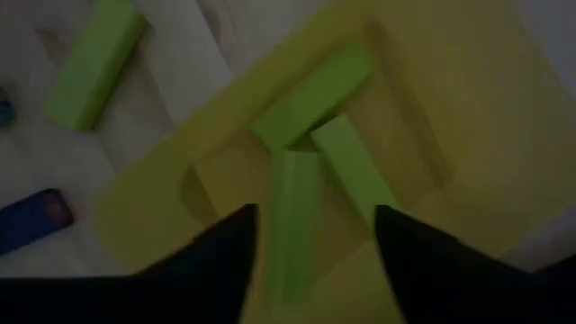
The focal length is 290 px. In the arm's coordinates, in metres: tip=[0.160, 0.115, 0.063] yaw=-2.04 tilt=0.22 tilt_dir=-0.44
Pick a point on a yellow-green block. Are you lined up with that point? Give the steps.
Yellow-green block: at (337, 139)
Where the gripper would land: (308, 180)
Error right in the picture ≈ 0.016 m
Error up in the picture ≈ 0.024 m
Picture right, in the arm's axes = (cos(yaw), sin(yaw)) = (cos(-2.04), sin(-2.04)) = (-0.452, -0.892)
Picture up, in the arm's axes = (-sin(yaw), cos(yaw)) = (0.892, -0.452)
Move = error right × picture right + error up × picture up = 0.016 × (-0.452, -0.892) + 0.024 × (0.892, -0.452) = (0.014, -0.025) m
Target = tip + move = (0.160, 0.115) + (0.014, -0.025) = (0.174, 0.090) m
Length of the move = √(0.014² + (-0.025)²) = 0.029 m
Lined up (within 0.02 m)? 0.029 ≥ 0.02, so no
